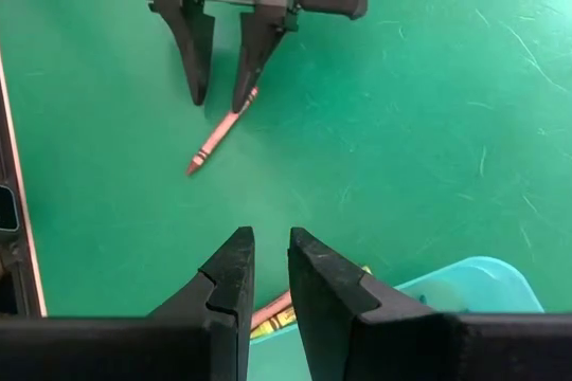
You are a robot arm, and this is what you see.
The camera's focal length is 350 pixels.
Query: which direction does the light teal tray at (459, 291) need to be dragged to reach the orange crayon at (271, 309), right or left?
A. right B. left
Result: B
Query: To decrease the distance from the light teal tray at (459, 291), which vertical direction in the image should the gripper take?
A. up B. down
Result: B
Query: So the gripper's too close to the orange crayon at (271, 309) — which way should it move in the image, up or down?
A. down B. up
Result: B
